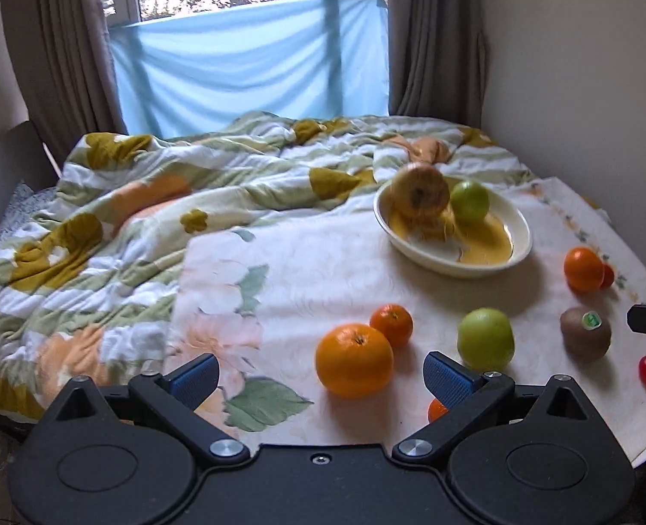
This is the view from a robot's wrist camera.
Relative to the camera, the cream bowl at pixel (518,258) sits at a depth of 0.285 meters.
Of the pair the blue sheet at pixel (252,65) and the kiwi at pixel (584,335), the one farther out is the blue sheet.
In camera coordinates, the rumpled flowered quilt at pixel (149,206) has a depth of 0.761 meters.
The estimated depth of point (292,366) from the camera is 0.251 meters.
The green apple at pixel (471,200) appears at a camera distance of 0.353 meters.
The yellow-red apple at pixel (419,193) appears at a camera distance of 0.347 meters.
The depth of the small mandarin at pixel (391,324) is 0.246 meters.
